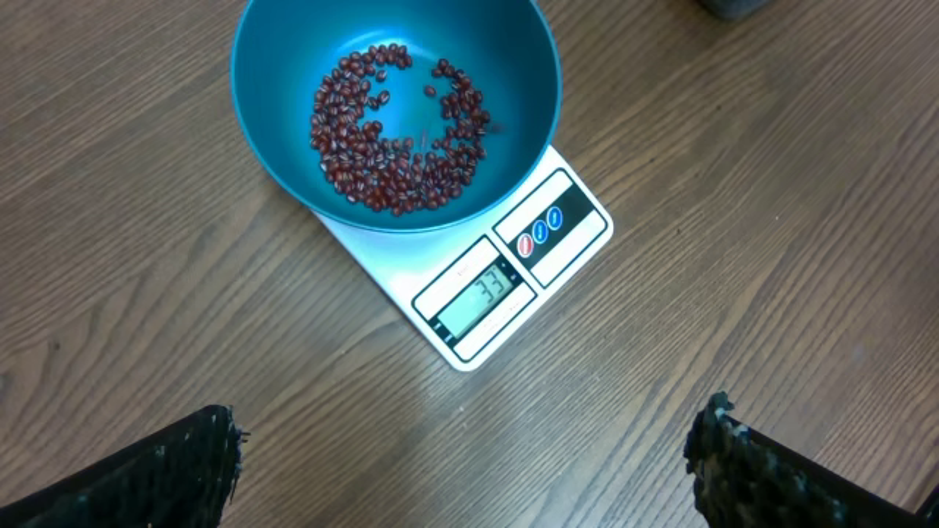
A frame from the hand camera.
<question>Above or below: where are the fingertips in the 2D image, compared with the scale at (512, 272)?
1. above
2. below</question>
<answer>2</answer>
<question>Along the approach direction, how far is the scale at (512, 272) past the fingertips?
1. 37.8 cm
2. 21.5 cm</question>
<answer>2</answer>
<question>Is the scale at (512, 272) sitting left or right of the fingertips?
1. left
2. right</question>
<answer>2</answer>
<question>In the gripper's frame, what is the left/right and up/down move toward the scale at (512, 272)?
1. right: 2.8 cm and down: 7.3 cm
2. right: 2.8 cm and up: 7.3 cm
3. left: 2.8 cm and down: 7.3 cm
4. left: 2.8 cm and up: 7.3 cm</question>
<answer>1</answer>
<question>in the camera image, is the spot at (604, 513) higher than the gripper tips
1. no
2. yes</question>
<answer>1</answer>
